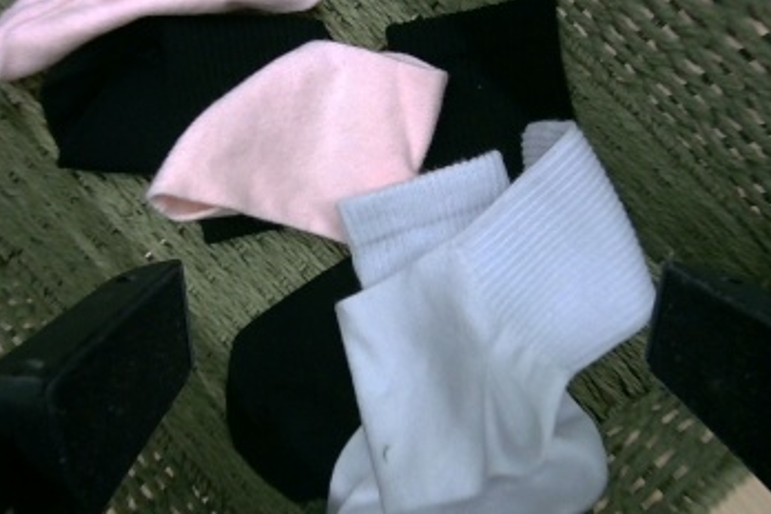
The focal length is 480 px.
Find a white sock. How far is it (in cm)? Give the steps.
Location: (475, 331)
Edges: (339, 312), (638, 326)
Size in the image = sqrt((638 - 339)^2 + (326 - 312)^2) = 299 px
True size ≈ 11.1 cm
Distance from the camera = focal length * true size / size in the image = 480 * 11.1 / 299 = 17.8 cm
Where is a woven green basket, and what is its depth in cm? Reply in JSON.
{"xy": [707, 63], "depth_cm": 16.6}
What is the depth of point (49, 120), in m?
0.21
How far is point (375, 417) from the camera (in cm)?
18.3
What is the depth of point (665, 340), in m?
0.09
